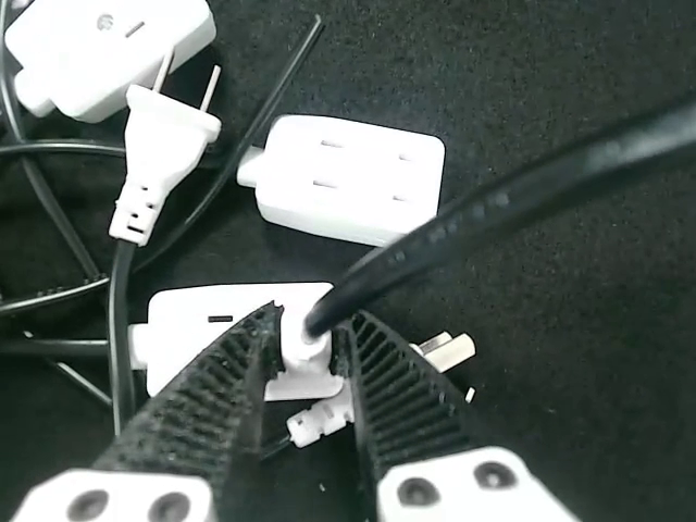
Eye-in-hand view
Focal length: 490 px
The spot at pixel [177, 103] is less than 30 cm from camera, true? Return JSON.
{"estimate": true}
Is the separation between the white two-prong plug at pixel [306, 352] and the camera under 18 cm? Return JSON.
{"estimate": true}
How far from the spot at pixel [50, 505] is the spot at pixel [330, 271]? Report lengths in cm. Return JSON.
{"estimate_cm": 8.7}
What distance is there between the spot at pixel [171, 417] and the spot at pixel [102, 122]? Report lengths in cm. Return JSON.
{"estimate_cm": 9.1}
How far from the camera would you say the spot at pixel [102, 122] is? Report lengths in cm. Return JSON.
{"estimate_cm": 14.0}
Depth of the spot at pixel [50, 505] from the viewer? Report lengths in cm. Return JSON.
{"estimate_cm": 7.0}
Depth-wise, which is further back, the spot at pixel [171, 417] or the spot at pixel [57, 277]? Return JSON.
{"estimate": "spot at pixel [57, 277]"}
